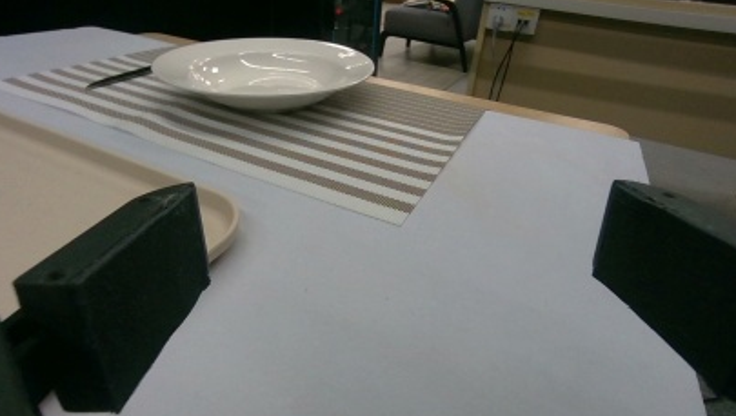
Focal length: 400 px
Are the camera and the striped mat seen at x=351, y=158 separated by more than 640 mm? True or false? false
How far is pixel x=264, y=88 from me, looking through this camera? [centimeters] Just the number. 42.4
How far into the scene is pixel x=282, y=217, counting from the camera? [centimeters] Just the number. 24.2
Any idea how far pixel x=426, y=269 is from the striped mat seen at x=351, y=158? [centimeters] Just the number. 12.9
